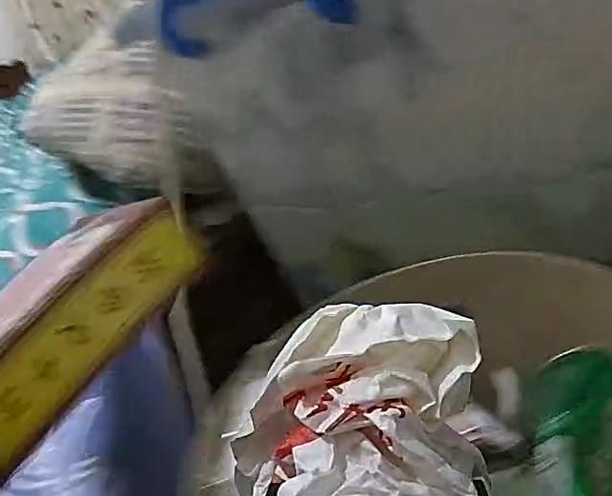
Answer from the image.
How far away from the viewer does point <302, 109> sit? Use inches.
Estimated at 15.1 in.
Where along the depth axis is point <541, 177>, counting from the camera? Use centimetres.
Its depth is about 29.3 cm.
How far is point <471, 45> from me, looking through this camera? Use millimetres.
268 mm.
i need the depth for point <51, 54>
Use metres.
Somewhere near 2.238 m.
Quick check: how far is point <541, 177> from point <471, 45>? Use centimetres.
About 8.0 cm apart.
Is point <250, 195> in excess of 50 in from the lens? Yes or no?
No.
